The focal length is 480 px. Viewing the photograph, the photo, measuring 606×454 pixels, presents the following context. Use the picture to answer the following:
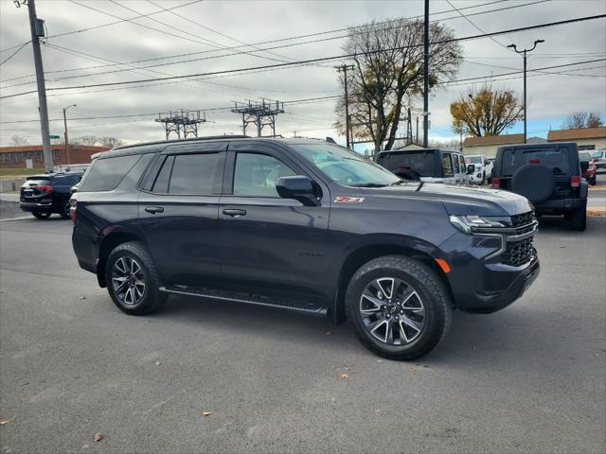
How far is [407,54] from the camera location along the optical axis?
125 ft

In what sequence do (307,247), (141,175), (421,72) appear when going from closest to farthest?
1. (307,247)
2. (141,175)
3. (421,72)

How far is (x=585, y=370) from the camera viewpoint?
143 inches

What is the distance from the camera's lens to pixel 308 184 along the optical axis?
4.06 m

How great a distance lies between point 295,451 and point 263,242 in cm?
204

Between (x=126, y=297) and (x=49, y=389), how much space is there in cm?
184

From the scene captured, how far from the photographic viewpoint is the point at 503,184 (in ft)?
34.6

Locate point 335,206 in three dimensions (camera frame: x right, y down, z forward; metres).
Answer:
(0.28, -0.17, 4.09)

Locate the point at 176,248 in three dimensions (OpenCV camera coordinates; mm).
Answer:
(-1314, 221, 4973)

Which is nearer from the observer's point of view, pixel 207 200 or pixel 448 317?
pixel 448 317

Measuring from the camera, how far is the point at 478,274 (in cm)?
362

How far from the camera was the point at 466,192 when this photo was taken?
403 centimetres

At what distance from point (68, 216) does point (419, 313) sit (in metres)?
16.5

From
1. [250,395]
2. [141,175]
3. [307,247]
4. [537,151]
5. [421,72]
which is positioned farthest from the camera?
[421,72]

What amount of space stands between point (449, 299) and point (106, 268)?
152 inches

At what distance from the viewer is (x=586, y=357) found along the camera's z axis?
12.7 ft

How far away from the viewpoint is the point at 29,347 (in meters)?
4.53

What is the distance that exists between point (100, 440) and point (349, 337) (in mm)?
2339

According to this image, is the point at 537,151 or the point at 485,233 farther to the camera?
the point at 537,151

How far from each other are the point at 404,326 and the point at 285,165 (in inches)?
70.0

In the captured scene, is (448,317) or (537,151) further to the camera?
(537,151)

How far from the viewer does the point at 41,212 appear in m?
16.8

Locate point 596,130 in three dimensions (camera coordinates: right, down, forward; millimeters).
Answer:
(40010, -13121, 65312)
